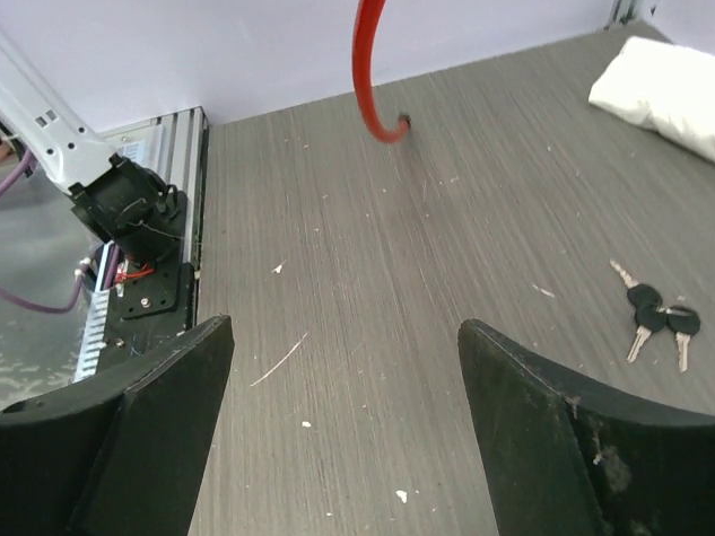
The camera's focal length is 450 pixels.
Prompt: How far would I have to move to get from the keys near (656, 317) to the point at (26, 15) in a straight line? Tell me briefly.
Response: Just about 86.0 centimetres.

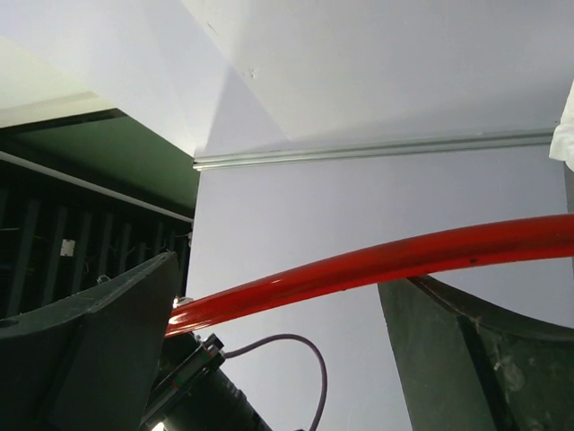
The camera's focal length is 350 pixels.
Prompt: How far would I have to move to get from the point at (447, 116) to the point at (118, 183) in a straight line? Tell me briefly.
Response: Just about 207.9 centimetres.

